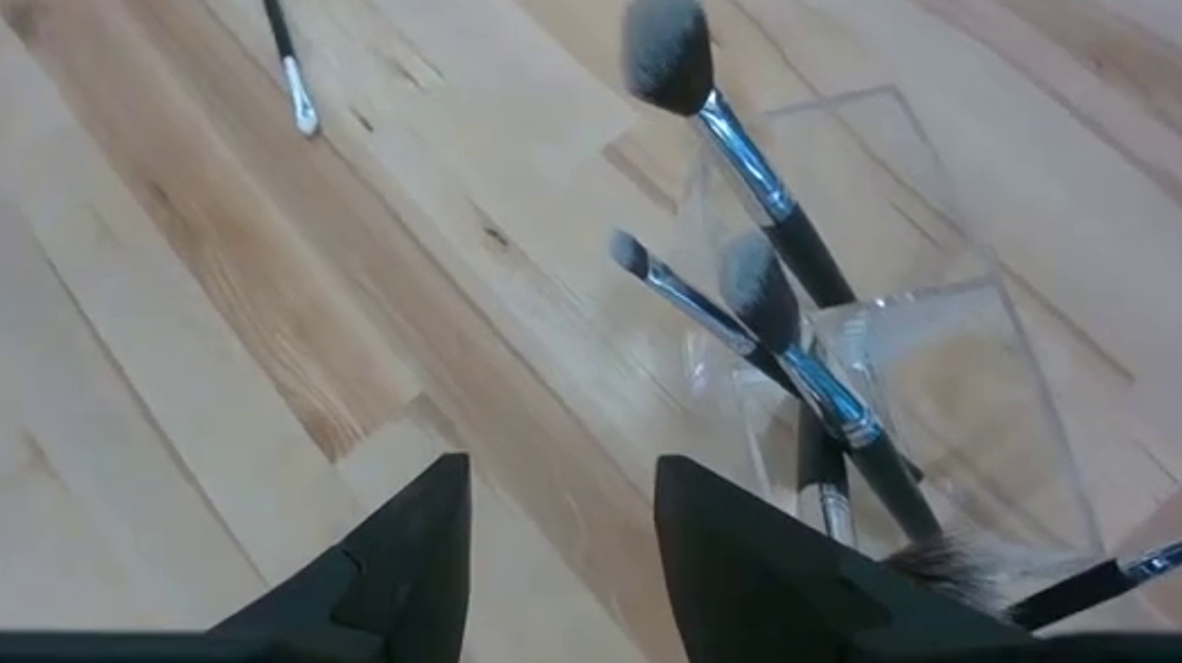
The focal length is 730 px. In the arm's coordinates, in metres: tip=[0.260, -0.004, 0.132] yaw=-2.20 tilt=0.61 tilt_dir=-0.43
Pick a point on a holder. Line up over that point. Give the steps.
Holder: pixel (898, 398)
Going straight down, the gripper lands at: (581, 505)
Gap right in the picture ≈ 0.107 m
Gap up in the picture ≈ 0.035 m
Picture right, in the arm's axes = (cos(yaw), sin(yaw)) = (cos(-2.20), sin(-2.20)) = (-0.589, -0.808)
Picture up, in the arm's axes = (-sin(yaw), cos(yaw)) = (0.808, -0.589)
Move = gap right · picture right + gap up · picture up = 0.107 · (-0.589, -0.808) + 0.035 · (0.808, -0.589) = (-0.035, -0.107) m
Target = tip + move = (0.260, -0.004) + (-0.035, -0.107) = (0.225, -0.111) m
Distance to move = √((-0.035)² + (-0.107)²) = 0.113 m
Lined up before moving (within 0.02 m)? 0.113 ≥ 0.02, so no
